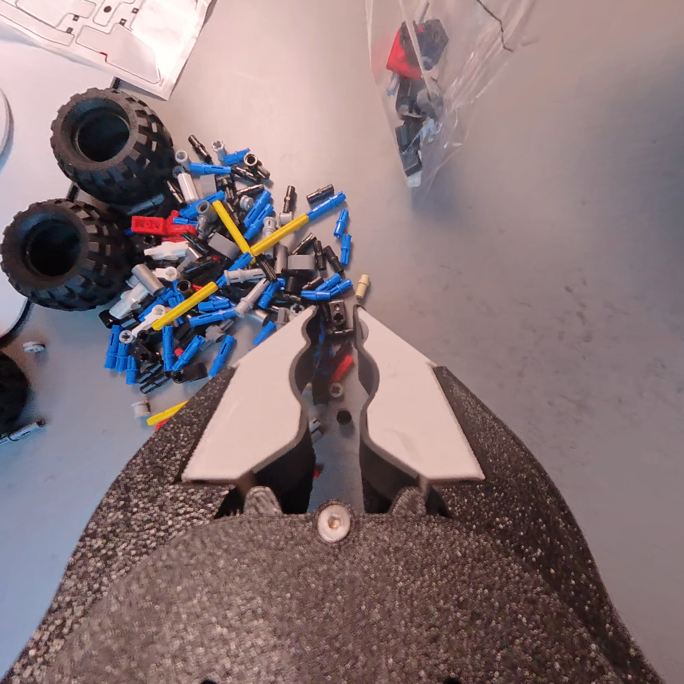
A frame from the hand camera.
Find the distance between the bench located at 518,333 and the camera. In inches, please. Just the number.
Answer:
6.1
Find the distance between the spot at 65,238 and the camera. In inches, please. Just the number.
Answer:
6.1
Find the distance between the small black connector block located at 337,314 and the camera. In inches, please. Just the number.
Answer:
6.0
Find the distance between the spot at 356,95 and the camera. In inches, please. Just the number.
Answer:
6.6
